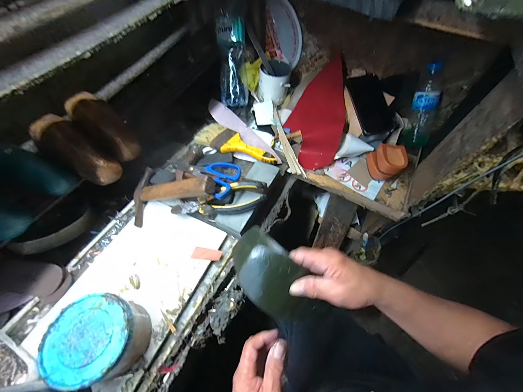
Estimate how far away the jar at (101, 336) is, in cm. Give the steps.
Edges: (40, 342), (149, 342)
True size ~ 15.7 cm
Size in the image = 149 - 40 = 109 px
Focal length ~ 220 px
Distance from the camera = focal length * true size / size in the image = 220 * 15.7 / 109 = 31.7 cm
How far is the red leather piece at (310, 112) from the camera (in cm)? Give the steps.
Edges: (339, 54), (305, 169)
True size ~ 31.5 cm
Size in the image = sqrt((339 - 305)**2 + (169 - 54)**2) = 120 px
Distance from the camera = focal length * true size / size in the image = 220 * 31.5 / 120 = 57.8 cm
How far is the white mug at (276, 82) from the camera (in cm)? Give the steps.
Edges: (276, 59), (276, 105)
True size ~ 13.2 cm
Size in the image = 105 - 59 = 46 px
Distance from the camera = focal length * true size / size in the image = 220 * 13.2 / 46 = 63.1 cm
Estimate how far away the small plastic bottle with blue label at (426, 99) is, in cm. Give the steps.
Edges: (440, 60), (413, 146)
True size ~ 21.7 cm
Size in the image = sqrt((440 - 413)**2 + (146 - 60)**2) = 90 px
Distance from the camera = focal length * true size / size in the image = 220 * 21.7 / 90 = 53.0 cm
